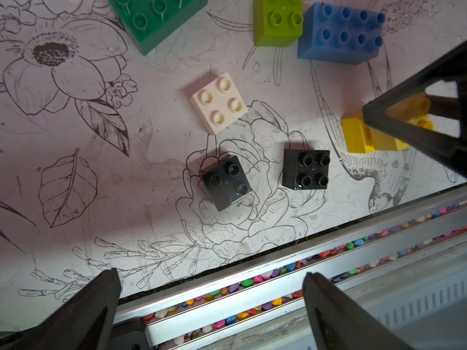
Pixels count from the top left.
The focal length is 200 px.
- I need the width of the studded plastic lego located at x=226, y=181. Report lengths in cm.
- 3.2 cm, roughly.
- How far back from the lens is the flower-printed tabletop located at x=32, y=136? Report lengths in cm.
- Looks like 14.3 cm.
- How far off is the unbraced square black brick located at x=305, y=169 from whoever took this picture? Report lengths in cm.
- Approximately 16.5 cm.
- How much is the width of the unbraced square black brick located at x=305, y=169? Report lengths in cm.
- The unbraced square black brick located at x=305, y=169: about 3.7 cm.
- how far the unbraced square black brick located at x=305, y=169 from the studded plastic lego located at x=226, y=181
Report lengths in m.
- Estimated: 0.069 m.
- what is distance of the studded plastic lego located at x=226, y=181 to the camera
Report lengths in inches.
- 6.0 in from the camera.
